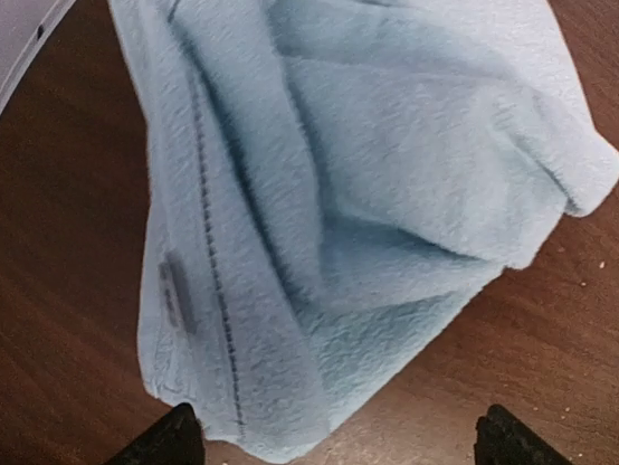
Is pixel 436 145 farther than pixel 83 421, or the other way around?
pixel 83 421

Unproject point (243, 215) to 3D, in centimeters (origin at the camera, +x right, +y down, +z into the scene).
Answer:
(-2.3, -0.6, 12.7)

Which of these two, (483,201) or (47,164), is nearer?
(483,201)

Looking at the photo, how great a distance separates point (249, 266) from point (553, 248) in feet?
0.554

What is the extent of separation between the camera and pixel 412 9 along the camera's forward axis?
0.163 m

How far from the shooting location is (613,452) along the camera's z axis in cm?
17.8

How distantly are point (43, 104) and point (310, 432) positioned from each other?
213mm

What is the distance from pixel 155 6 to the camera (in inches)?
5.27

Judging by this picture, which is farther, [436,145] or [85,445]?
[85,445]

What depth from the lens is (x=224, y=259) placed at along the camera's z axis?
126mm

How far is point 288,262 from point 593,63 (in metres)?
0.260

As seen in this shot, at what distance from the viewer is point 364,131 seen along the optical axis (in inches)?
5.40

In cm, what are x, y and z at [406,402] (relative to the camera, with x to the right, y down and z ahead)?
(4.7, 8.5, 17.0)

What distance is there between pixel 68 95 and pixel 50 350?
134mm

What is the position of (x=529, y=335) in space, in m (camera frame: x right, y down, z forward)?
(0.121, 0.057, 0.178)

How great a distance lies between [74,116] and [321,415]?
7.40 inches

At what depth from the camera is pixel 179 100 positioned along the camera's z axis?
0.126m

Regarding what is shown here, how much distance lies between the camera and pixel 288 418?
5.15 inches

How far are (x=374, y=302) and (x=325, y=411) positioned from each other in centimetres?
4.8

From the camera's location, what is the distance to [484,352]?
0.175 metres

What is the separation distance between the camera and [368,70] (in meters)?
0.136
